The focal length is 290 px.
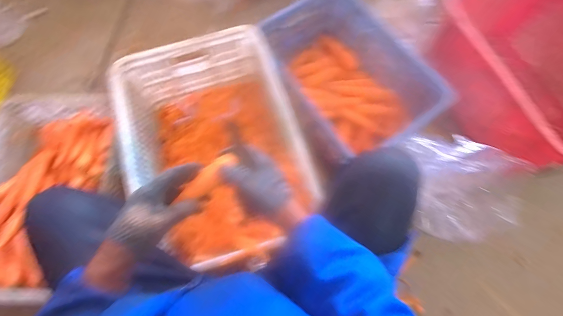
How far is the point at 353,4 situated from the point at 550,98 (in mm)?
797

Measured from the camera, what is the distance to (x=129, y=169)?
2.360 ft

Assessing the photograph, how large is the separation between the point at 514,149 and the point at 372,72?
0.461 metres

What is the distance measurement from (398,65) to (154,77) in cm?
75.8

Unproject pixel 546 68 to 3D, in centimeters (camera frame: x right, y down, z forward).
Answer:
(95.0, -32.2, 104.9)

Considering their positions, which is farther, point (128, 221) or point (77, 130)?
point (77, 130)

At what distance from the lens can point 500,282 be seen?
970 mm

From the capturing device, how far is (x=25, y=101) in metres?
0.861

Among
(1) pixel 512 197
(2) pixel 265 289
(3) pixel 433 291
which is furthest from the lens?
(3) pixel 433 291

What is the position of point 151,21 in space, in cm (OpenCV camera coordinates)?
(-54.7, -57.5, 123.3)

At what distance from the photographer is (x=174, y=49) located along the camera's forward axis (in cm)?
82.8

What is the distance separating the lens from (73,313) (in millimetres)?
373

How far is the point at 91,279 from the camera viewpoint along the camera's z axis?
384 mm

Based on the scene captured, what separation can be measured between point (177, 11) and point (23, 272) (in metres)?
1.059

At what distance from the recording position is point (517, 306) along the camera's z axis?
3.048 feet

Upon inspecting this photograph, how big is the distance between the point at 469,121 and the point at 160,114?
3.265 ft

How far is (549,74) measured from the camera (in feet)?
3.449

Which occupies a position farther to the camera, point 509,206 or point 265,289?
point 509,206

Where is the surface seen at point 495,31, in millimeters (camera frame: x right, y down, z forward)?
(792, -469, 1085)

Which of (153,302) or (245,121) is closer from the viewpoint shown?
(153,302)

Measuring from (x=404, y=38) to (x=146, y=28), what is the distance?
3.364 feet

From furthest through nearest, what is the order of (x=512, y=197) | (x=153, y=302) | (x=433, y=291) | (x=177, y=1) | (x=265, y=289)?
(x=177, y=1) > (x=433, y=291) > (x=512, y=197) > (x=265, y=289) > (x=153, y=302)

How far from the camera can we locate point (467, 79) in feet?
2.867
